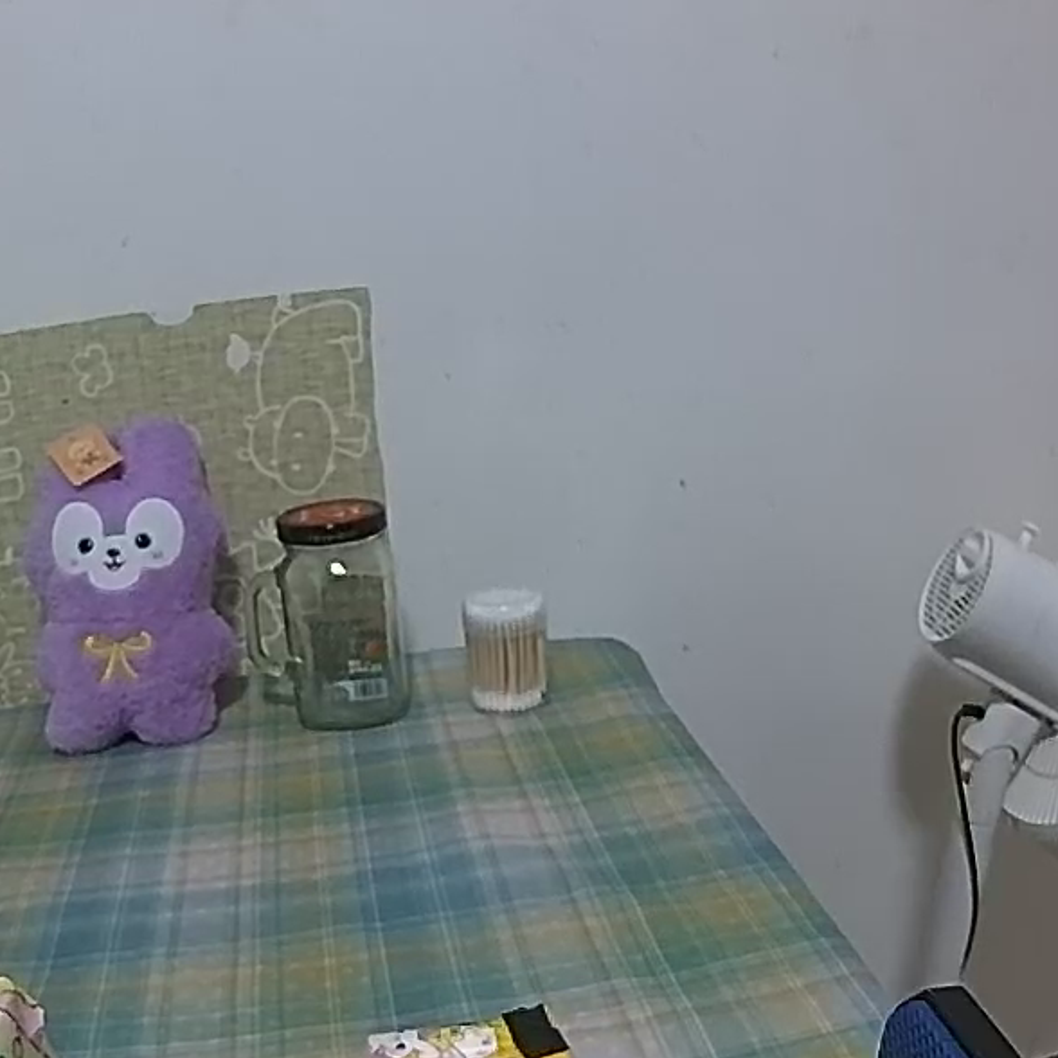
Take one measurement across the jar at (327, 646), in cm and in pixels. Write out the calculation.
Physical size ≈ 15.2 cm
Endpoints: (308, 504), (338, 729)
Size in pixels = √((338 - 308)² + (729 - 504)²) = 227 px
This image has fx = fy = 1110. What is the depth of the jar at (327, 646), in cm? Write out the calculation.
Depth = focal length × physical size / size in pixels = 1110 × 15.2 / 227 = 74.3 cm
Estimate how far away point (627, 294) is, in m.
0.779
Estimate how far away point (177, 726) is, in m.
0.744
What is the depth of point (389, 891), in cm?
55.7
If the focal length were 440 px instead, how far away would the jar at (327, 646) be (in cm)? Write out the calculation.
Depth = focal length × physical size / size in pixels = 440 × 15.2 / 227 = 29.5 cm
